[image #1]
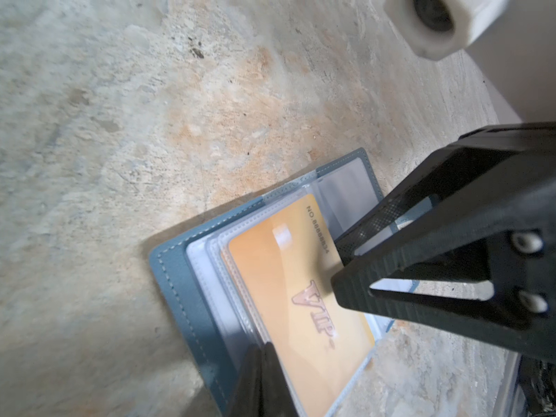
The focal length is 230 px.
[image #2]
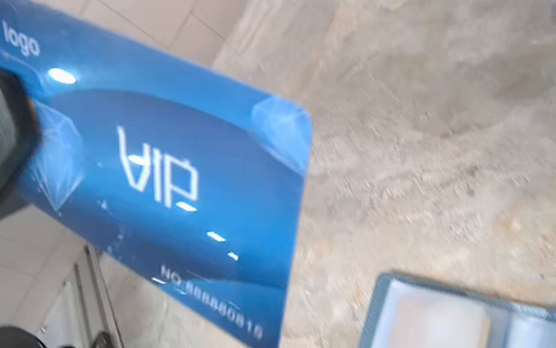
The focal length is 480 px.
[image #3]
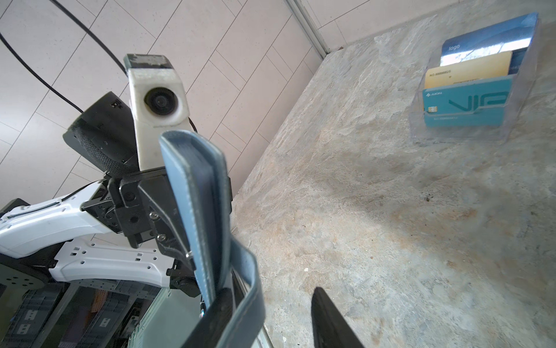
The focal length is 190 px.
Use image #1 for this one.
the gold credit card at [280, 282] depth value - 102 mm
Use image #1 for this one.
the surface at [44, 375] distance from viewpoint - 62 mm
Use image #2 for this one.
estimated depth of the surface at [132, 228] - 107 mm
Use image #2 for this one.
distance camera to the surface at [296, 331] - 341 mm
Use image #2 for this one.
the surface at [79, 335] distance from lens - 607 mm
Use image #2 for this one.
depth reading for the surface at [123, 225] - 109 mm
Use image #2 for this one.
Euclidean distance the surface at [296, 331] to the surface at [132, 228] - 256 mm
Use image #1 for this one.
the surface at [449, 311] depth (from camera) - 96 mm
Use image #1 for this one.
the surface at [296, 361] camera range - 99 mm
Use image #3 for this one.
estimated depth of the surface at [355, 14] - 574 mm
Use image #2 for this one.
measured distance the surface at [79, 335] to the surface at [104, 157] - 578 mm
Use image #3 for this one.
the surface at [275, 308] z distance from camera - 370 mm
